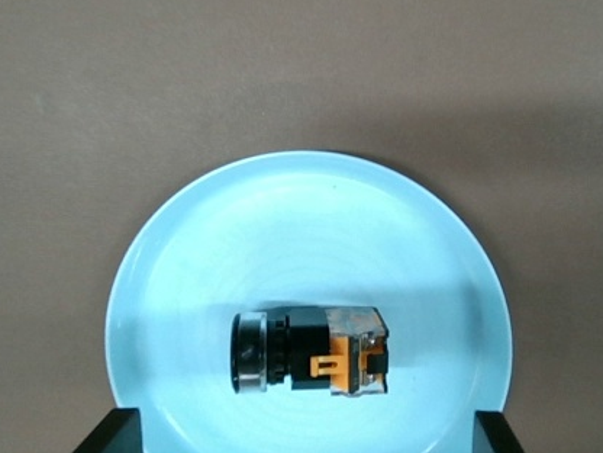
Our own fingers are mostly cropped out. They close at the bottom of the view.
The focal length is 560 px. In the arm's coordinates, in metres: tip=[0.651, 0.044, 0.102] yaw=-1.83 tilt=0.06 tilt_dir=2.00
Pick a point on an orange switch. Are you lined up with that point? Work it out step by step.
Orange switch: at (310, 352)
Spot straight below the gripper: (326, 356)
Error right in the image ≈ -0.007 m
Error up in the image ≈ 0.001 m
Image right, in the arm's axes = (cos(yaw), sin(yaw)) = (cos(-1.83), sin(-1.83)) = (-0.256, -0.967)
Image up, in the arm's axes = (-sin(yaw), cos(yaw)) = (0.967, -0.256)
Move = error right × image right + error up × image up = -0.007 × (-0.256, -0.967) + 0.001 × (0.967, -0.256) = (0.003, 0.007) m
Goal = tip + move = (0.651, 0.044) + (0.003, 0.007) = (0.654, 0.051) m
Length of the move = √(0.003² + 0.007²) = 0.008 m
Lined up (within 0.02 m)? 0.008 < 0.02, so yes
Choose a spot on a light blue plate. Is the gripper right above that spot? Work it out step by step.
Light blue plate: at (194, 267)
Spot straight below the gripper: (326, 356)
Error right in the image ≈ -0.063 m
Error up in the image ≈ 0.032 m
Image right, in the arm's axes = (cos(yaw), sin(yaw)) = (cos(-1.83), sin(-1.83)) = (-0.256, -0.967)
Image up, in the arm's axes = (-sin(yaw), cos(yaw)) = (0.967, -0.256)
Move = error right × image right + error up × image up = -0.063 × (-0.256, -0.967) + 0.032 × (0.967, -0.256) = (0.047, 0.053) m
Goal = tip + move = (0.651, 0.044) + (0.047, 0.053) = (0.698, 0.097) m
Length of the move = √(0.047² + 0.053²) = 0.071 m
Lined up (within 0.02 m)? 0.071 ≥ 0.02, so no
